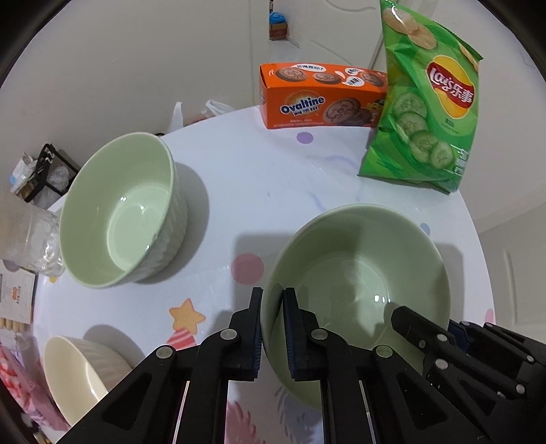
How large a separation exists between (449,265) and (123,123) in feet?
3.31

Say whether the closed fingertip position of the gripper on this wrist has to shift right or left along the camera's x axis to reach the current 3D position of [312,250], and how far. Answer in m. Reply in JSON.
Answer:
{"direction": "right", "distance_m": 0.024}

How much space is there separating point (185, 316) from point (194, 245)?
0.06 m

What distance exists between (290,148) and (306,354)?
171 millimetres

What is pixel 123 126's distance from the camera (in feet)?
1.93

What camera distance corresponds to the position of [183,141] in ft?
0.60

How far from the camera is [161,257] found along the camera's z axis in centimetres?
12.7

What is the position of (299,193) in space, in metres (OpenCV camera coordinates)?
(0.021, -0.039, 0.170)

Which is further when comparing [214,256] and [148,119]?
[148,119]

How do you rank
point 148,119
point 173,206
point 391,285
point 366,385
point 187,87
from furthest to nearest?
point 148,119 > point 187,87 > point 391,285 > point 173,206 > point 366,385

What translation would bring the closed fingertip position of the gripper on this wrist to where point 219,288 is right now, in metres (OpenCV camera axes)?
(-0.041, 0.001, 0.019)

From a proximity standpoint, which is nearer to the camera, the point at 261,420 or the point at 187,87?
the point at 261,420

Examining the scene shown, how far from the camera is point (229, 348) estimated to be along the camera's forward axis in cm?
6.9

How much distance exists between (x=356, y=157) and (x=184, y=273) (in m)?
0.19

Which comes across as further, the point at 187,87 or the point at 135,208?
the point at 187,87

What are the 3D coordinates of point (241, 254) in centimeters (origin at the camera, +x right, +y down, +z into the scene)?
(-2.5, 1.1, 15.7)

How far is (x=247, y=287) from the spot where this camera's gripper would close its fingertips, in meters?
0.03

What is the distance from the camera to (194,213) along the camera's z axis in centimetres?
16.4

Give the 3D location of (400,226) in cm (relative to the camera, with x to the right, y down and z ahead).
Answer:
(7.7, -0.8, 11.2)

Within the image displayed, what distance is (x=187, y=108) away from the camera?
672mm

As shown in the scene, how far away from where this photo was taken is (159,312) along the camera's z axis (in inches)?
5.63

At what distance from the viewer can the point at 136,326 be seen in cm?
13.9

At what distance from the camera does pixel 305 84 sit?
13.9cm

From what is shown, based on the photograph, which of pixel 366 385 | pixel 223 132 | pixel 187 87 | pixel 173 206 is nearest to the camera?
pixel 366 385

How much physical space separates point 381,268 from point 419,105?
13.2 cm

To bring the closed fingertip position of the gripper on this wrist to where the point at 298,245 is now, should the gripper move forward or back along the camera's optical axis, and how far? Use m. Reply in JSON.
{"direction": "back", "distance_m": 0.020}

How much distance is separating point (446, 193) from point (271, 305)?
0.754 ft
